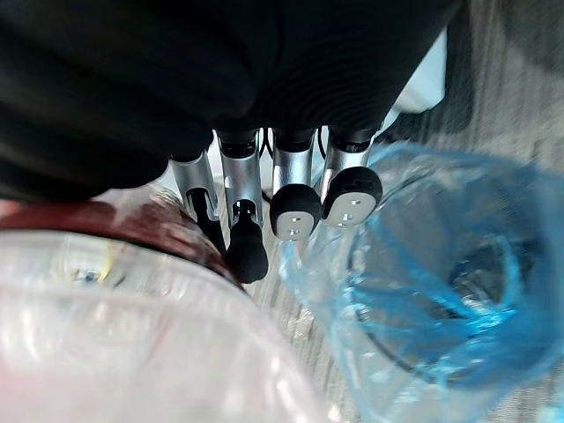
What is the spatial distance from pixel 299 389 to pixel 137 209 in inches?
2.44

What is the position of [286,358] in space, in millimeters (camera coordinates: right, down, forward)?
(3, 35, 70)

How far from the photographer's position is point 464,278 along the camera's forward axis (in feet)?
1.303

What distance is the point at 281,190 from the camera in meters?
0.118

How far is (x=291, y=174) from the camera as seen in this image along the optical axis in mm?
116

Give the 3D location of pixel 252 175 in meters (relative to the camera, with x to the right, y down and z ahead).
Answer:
(-0.009, -0.018, 0.106)

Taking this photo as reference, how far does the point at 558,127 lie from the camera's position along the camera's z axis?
0.388 m

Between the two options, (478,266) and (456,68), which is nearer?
(478,266)

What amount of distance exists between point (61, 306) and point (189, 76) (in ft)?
0.159

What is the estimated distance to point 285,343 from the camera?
7.5 cm

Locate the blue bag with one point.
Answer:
(440, 290)

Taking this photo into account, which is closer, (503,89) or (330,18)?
(330,18)

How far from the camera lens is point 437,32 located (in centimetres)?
5.2

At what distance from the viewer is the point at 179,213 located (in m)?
0.081

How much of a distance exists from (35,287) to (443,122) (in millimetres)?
654

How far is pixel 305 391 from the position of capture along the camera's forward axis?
0.077 meters

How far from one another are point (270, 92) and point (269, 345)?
2.27 inches
